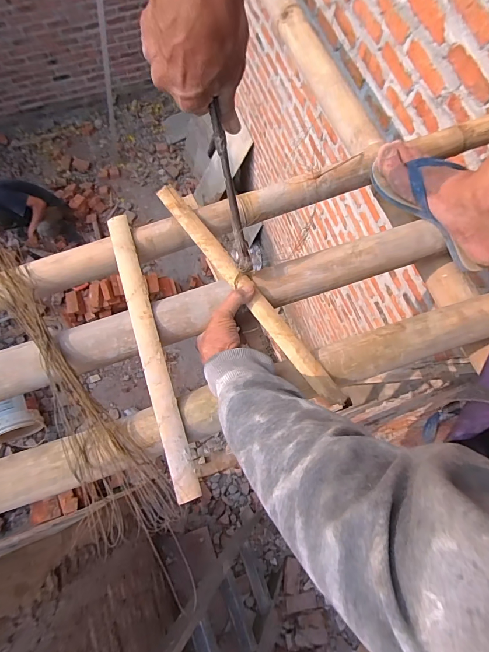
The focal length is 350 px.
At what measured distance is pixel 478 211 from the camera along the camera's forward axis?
0.445 meters

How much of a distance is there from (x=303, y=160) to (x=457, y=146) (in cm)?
131.2

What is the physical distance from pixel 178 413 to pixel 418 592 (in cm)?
30.7

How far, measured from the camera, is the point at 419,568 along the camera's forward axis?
0.557ft

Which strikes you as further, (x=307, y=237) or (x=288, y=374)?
(x=307, y=237)

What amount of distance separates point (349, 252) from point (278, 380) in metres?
0.250

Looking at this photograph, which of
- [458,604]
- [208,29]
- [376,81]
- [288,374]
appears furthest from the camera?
[376,81]

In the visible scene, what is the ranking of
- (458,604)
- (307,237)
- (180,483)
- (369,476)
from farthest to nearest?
(307,237) → (180,483) → (369,476) → (458,604)

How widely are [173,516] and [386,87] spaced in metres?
1.225

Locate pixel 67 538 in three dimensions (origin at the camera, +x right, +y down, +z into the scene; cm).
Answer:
(-62.5, 75.3, 122.4)

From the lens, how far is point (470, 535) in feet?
0.486

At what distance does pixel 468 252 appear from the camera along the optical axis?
49.6 cm

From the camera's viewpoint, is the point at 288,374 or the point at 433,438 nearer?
the point at 288,374

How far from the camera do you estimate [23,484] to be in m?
0.404

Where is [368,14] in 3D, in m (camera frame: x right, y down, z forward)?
(0.358, -0.901, 0.999)

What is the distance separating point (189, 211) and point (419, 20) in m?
0.822

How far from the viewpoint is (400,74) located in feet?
3.124

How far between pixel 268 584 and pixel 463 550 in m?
2.733

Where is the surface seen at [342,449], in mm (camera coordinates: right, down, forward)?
(71, 90, 251)

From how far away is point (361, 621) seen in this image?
7.32 inches

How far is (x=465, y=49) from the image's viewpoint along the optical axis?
2.438ft

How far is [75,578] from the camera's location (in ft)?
4.327

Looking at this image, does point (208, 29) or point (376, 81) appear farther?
point (376, 81)
